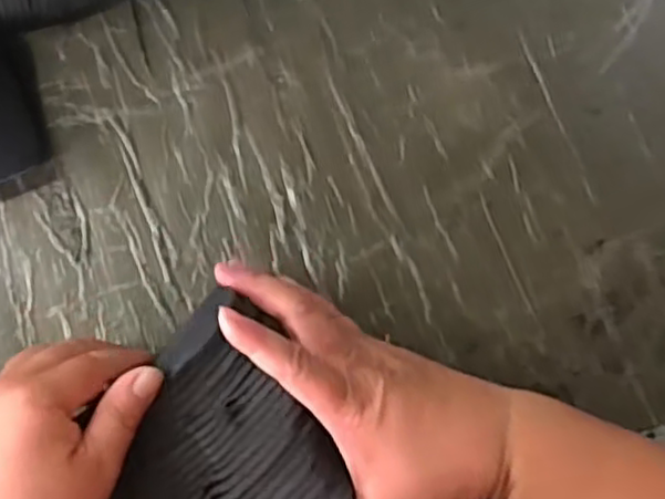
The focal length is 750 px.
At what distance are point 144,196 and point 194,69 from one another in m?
0.09

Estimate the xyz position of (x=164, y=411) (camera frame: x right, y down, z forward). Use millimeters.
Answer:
(-85, 80, 374)

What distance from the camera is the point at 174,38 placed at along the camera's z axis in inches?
18.92

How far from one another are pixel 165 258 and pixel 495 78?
9.79 inches

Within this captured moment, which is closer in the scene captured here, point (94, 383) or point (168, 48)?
point (94, 383)

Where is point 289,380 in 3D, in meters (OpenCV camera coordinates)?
(-0.023, 0.060, 0.365)

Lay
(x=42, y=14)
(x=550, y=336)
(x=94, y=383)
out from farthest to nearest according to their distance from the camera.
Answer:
(x=550, y=336) → (x=42, y=14) → (x=94, y=383)

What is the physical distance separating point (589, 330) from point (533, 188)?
0.09 meters

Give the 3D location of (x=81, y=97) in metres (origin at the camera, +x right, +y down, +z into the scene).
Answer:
(-0.166, -0.100, 0.467)

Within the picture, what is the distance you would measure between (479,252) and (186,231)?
18.7cm

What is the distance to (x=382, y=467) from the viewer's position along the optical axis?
377mm

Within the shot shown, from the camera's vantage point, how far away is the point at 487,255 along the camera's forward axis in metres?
0.51

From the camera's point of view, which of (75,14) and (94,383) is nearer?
(94,383)

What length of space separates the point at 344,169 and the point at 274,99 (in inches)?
2.58

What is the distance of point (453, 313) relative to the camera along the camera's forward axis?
49.8 centimetres

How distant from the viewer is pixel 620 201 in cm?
52.5

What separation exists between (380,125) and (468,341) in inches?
5.76

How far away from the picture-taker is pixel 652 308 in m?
0.52

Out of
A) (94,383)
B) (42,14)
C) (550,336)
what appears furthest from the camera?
(550,336)

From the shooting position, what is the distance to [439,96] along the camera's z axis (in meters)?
0.51

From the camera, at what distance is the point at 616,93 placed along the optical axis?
0.53 metres

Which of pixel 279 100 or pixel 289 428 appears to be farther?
pixel 279 100

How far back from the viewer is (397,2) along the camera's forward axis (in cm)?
51.1
